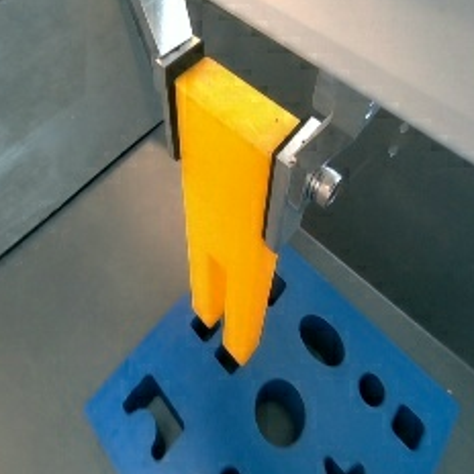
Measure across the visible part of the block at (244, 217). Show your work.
Physical span ≈ 14.3 cm
Opposite edges: (234, 74), (255, 349)
Span in the image = sqrt((255 - 234)^2 + (349 - 74)^2) = 276 px
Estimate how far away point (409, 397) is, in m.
0.270
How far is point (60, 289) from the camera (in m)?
0.382
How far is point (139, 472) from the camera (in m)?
0.248
